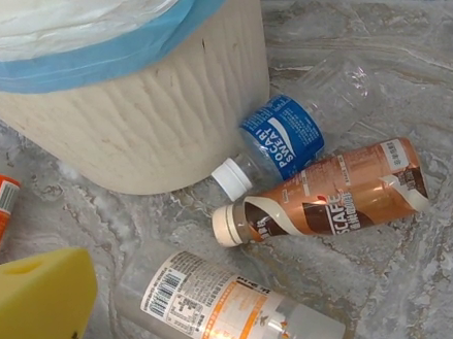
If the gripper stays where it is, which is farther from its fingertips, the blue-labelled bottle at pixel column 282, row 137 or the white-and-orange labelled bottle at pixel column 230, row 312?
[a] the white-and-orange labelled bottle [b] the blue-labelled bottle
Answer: b
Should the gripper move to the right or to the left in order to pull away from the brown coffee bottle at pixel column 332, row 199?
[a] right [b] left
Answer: b
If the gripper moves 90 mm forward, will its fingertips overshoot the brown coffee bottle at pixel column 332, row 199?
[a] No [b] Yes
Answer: a
